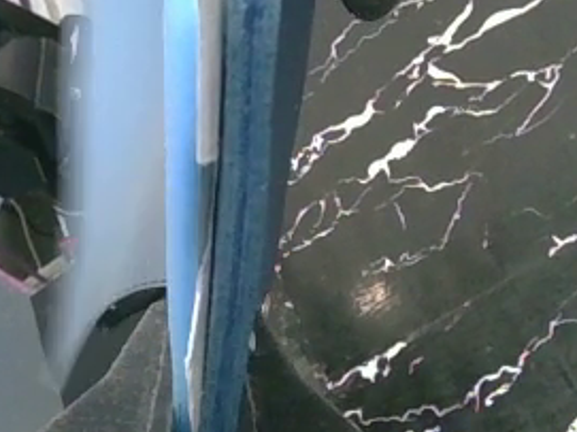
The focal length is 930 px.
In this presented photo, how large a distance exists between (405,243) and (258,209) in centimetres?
39.0

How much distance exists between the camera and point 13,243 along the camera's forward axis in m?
0.593

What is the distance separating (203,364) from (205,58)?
3.0 cm

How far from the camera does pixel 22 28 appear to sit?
48.5cm

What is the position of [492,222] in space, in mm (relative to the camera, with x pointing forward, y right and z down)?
(456, 98, 3)

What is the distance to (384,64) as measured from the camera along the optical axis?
1.712ft

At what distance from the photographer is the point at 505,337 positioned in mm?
432

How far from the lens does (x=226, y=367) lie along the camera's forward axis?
0.090 metres

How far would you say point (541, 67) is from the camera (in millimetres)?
475

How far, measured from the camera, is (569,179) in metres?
0.445

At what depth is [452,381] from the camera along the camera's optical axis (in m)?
0.436

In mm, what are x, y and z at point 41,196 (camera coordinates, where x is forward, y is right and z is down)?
(538, -147, -11)

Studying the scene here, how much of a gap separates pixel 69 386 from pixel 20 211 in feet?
0.398

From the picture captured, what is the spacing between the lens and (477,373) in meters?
0.432

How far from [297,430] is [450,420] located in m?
0.354

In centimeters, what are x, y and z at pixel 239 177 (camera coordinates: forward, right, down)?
(8.7, -0.5, -0.4)

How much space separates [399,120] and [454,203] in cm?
6.1
